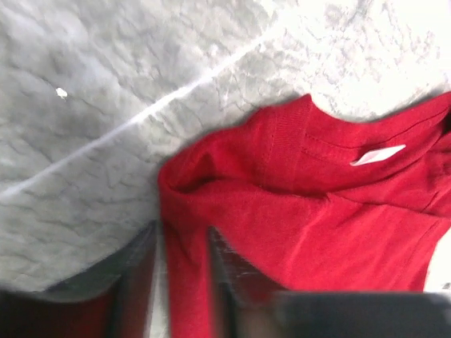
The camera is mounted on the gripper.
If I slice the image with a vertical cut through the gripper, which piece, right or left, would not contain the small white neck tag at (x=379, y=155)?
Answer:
left
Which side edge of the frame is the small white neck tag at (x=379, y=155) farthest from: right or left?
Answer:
left
